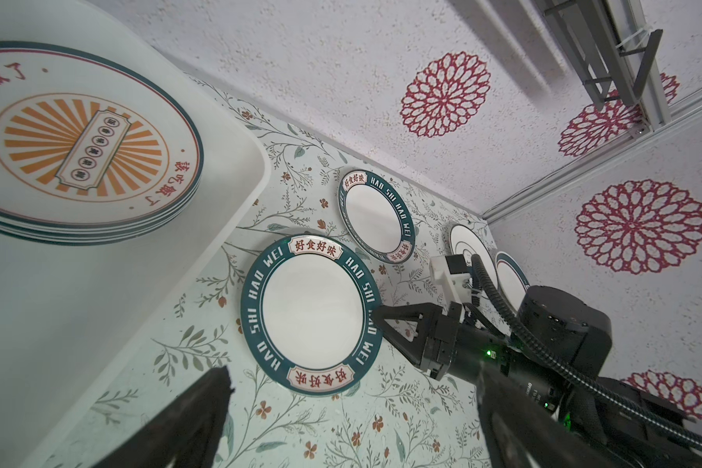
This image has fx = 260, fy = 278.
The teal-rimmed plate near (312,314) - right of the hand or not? no
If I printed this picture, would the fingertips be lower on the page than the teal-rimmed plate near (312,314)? yes
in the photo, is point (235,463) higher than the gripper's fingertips no
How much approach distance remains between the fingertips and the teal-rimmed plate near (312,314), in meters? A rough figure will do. approx. 0.19 m
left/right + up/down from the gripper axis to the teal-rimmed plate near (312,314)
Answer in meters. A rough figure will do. 0.05 m to the left, 0.14 m down
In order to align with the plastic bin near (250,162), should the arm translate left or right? left
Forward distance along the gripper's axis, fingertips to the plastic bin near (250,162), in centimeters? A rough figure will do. approx. 24 cm
